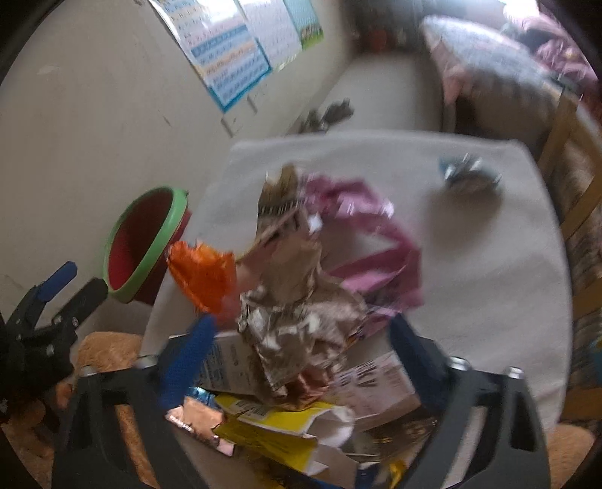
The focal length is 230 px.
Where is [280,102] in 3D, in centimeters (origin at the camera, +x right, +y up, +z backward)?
(-10.3, 71.9, -92.0)

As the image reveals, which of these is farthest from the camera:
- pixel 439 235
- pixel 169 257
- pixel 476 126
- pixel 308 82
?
pixel 308 82

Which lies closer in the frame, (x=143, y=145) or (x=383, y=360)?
(x=383, y=360)

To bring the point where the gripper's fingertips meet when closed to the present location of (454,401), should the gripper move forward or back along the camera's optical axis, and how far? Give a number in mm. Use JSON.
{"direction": "back", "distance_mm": 82}

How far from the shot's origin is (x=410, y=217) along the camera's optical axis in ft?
0.76

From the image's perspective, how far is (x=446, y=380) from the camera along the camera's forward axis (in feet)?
0.20

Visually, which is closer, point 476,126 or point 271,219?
point 271,219

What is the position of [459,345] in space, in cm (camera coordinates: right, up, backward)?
(14.1, -8.2, -16.1)

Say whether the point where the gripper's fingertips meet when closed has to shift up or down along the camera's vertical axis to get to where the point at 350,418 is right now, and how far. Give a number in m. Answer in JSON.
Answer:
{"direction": "down", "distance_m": 0.073}

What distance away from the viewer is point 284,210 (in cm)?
22.4

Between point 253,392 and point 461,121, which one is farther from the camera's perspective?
point 461,121

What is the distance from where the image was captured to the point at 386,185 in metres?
0.26

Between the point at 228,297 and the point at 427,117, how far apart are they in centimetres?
123.2

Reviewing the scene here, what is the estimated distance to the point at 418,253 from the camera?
0.18 meters

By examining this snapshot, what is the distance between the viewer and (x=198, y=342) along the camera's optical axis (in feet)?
0.29

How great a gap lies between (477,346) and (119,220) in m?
0.63

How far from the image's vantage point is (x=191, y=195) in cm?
67.0

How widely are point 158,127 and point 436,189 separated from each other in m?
0.68

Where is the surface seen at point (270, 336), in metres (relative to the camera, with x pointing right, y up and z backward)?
(-0.019, -0.049, -0.133)

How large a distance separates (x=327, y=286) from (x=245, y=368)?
0.09 meters

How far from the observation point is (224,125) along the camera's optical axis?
700 millimetres

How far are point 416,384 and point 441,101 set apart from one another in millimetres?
1145

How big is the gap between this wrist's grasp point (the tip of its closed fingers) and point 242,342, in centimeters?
6.8

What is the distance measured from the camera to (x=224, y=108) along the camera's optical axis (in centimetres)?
67.5

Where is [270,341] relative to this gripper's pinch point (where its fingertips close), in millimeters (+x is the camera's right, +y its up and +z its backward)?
(-20, -16, -2)

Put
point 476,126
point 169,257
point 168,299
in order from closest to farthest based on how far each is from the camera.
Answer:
1. point 169,257
2. point 168,299
3. point 476,126

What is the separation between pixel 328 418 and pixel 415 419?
8.4cm
